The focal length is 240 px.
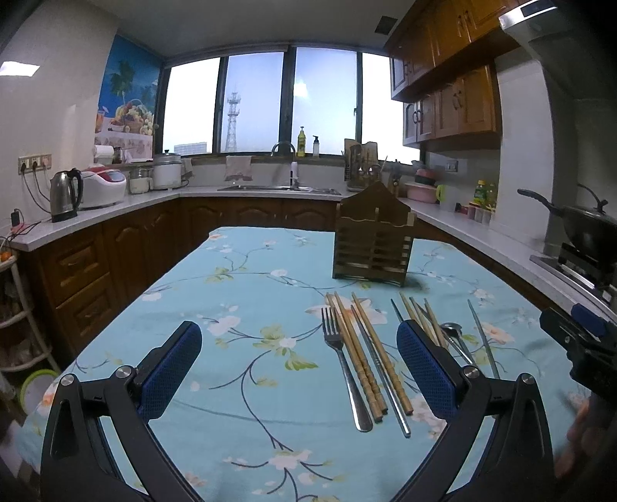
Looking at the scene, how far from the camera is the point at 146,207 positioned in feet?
3.680

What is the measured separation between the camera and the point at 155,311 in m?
0.296

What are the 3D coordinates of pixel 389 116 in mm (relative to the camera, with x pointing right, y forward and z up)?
(864, 1839, 1281)

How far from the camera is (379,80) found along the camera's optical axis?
1.732m

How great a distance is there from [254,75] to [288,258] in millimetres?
2172

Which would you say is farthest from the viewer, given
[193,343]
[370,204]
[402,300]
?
[370,204]

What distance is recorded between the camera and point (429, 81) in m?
1.100

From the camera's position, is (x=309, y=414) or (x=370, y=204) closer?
(x=309, y=414)

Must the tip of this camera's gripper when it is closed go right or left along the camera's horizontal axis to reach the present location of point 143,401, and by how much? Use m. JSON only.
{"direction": "left", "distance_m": 0.049}

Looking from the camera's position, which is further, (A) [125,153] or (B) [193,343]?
(A) [125,153]

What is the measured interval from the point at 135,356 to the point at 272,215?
130.8 centimetres

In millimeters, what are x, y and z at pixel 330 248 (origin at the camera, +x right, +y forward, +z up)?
(88, 616, 14)

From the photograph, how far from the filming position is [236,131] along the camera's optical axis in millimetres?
1978

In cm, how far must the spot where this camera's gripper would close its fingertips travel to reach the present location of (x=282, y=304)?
22.3

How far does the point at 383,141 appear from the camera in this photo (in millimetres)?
1920

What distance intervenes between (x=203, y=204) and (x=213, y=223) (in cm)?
14.0

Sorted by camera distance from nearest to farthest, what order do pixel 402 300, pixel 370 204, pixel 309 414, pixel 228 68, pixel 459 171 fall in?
1. pixel 309 414
2. pixel 402 300
3. pixel 370 204
4. pixel 459 171
5. pixel 228 68

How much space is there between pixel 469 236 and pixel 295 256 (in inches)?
23.41

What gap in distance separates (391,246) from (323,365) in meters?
0.259

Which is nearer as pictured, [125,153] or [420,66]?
[420,66]

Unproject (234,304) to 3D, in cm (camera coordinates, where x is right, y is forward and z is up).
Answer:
(-9.3, 34.1, -7.5)

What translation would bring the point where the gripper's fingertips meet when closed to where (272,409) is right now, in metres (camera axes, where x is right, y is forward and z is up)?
(-0.021, 0.047, -0.103)

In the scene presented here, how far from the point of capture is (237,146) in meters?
2.019

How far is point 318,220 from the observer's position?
1464mm

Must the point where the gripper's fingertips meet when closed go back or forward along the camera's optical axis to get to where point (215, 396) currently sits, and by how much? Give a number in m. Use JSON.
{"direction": "forward", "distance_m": 0.053}

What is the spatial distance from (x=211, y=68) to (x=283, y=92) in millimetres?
825

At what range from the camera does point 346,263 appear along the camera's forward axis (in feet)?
1.440
